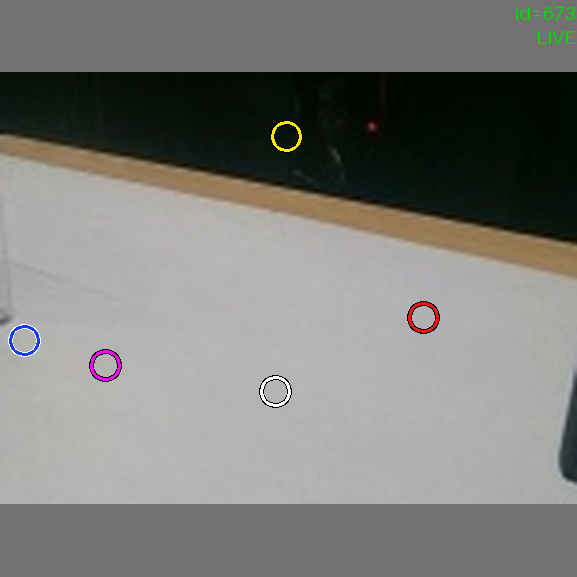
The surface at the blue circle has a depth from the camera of 346 millimeters.
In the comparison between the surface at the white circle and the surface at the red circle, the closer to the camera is the surface at the white circle.
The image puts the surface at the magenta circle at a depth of 329 millimeters.
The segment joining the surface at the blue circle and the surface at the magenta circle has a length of 46 millimeters.
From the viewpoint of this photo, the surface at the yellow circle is 1716 millimeters away.
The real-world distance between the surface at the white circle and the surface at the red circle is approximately 95 millimeters.
